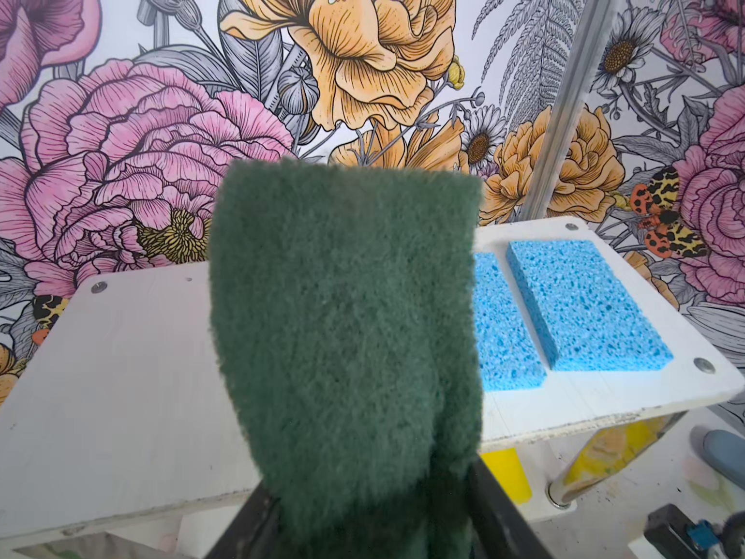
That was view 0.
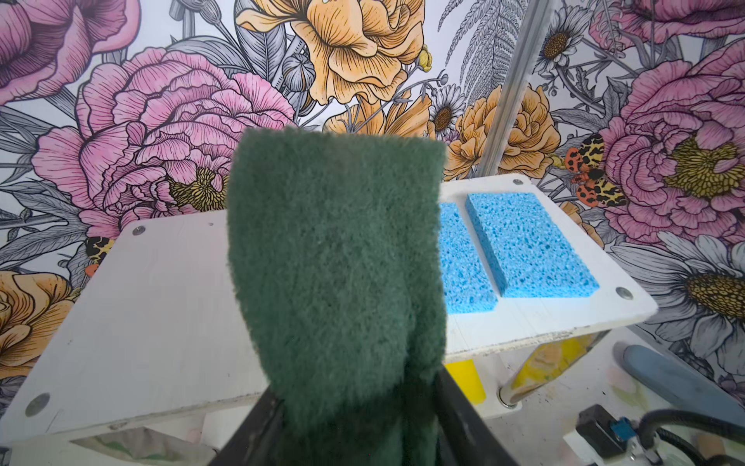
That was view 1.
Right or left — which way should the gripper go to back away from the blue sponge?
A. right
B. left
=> B.
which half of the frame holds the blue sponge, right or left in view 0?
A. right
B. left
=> A.
